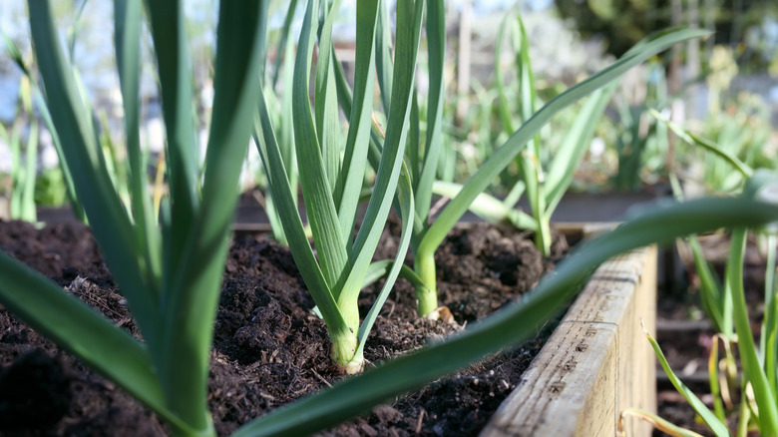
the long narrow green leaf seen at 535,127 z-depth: 751 mm
